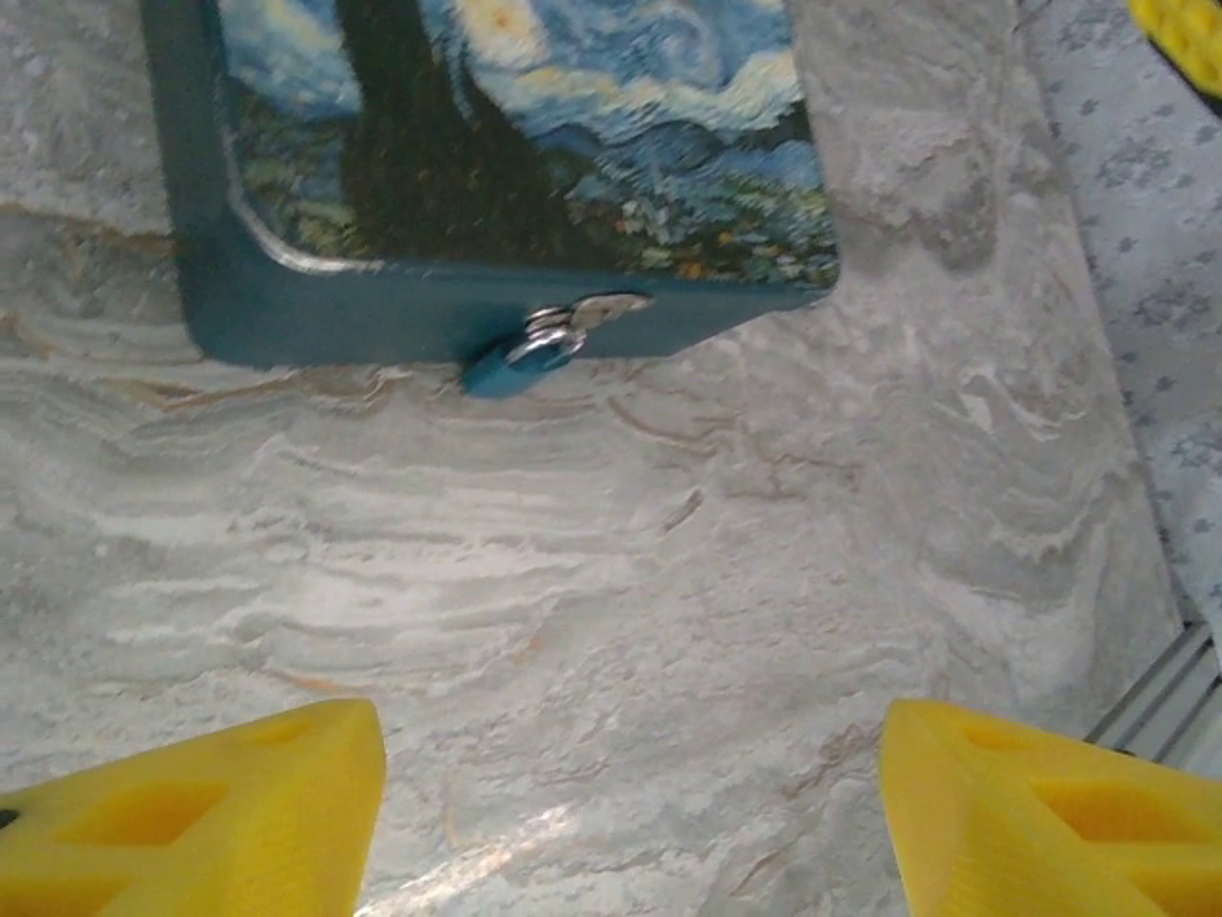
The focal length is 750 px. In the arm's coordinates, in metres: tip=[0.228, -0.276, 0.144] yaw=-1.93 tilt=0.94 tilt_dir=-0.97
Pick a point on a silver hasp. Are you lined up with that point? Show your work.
Silver hasp: pixel (596, 312)
Where the gripper would land if it went straight down: (322, 705)
Error right in the image ~ 0.039 m
Error up in the image ~ 0.096 m
Image right, in the arm's axes = (cos(yaw), sin(yaw)) = (cos(-1.93), sin(-1.93)) = (-0.352, -0.936)
Image up, in the arm's axes = (-sin(yaw), cos(yaw)) = (0.936, -0.352)
Move = error right * image right + error up * image up = 0.039 * (-0.352, -0.936) + 0.096 * (0.936, -0.352) = (0.076, -0.070) m
New position = tip + move = (0.228, -0.276) + (0.076, -0.070) = (0.304, -0.346) m
Distance to move = sqrt(0.076**2 + (-0.070)**2) = 0.103 m
Lined up (within 0.02 m)? 0.103 >= 0.02, so no
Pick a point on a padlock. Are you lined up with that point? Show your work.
Padlock: pixel (518, 365)
Where the gripper would land if it went straight down: (322, 705)
Error right in the image ~ 0.036 m
Error up in the image ~ 0.092 m
Image right, in the arm's axes = (cos(yaw), sin(yaw)) = (cos(-1.93), sin(-1.93)) = (-0.352, -0.936)
Image up, in the arm's axes = (-sin(yaw), cos(yaw)) = (0.936, -0.352)
Move = error right * image right + error up * image up = 0.036 * (-0.352, -0.936) + 0.092 * (0.936, -0.352) = (0.073, -0.066) m
New position = tip + move = (0.228, -0.276) + (0.073, -0.066) = (0.301, -0.342) m
Distance to move = sqrt(0.073**2 + (-0.066)**2) = 0.098 m
Lined up (within 0.02 m)? 0.098 >= 0.02, so no
